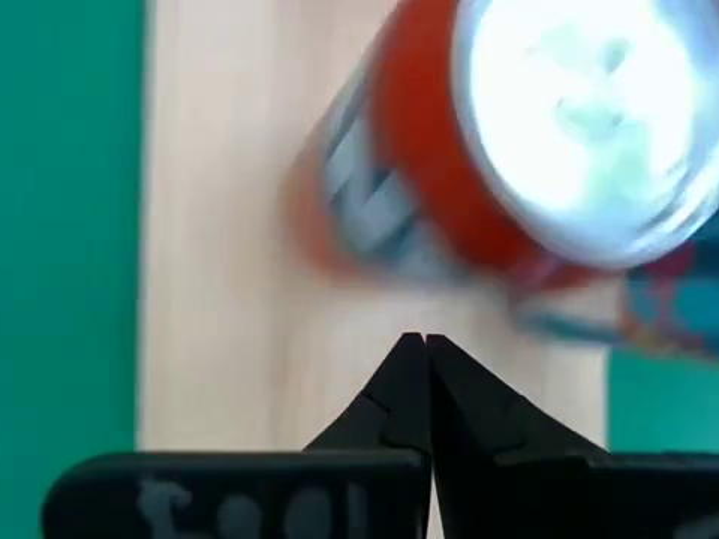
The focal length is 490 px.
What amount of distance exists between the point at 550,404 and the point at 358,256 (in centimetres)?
10.8

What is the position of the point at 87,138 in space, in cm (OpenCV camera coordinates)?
(-10.7, -5.2, 19.6)

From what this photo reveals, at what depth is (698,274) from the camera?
125 mm

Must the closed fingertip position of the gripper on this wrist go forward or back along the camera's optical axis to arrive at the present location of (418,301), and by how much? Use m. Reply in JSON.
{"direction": "forward", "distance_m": 0.082}

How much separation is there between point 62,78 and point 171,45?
0.060 meters

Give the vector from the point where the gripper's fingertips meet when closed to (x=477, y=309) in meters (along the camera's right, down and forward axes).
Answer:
(0.033, -0.003, 0.089)

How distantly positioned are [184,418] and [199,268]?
0.048 meters

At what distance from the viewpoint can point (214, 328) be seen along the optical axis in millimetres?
162

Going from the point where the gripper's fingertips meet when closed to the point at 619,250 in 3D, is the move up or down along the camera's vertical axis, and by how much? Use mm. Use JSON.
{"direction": "up", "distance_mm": 23}

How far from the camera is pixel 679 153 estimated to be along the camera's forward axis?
0.297ft

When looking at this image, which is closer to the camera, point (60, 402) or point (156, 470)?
point (156, 470)

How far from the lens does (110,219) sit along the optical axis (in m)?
0.198

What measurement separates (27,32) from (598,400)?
0.929 ft

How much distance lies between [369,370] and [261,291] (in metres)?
0.049

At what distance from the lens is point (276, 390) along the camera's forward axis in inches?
6.52

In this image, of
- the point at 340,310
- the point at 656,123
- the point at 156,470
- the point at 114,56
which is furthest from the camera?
the point at 114,56

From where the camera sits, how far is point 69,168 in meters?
0.194

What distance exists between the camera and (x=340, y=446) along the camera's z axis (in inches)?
2.34

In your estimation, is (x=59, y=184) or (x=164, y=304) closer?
(x=164, y=304)

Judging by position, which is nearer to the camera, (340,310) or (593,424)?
(340,310)

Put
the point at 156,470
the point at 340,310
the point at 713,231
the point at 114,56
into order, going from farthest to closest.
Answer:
the point at 114,56, the point at 340,310, the point at 713,231, the point at 156,470

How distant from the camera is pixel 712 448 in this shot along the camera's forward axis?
0.981ft

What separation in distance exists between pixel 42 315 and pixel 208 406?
0.083 m

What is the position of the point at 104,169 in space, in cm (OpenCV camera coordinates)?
(-10.2, -4.0, 19.7)

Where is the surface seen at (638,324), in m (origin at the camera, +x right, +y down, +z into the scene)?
(0.086, 0.017, 0.146)

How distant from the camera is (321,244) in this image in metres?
0.179

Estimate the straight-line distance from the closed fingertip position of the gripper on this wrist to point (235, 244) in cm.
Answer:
8.7
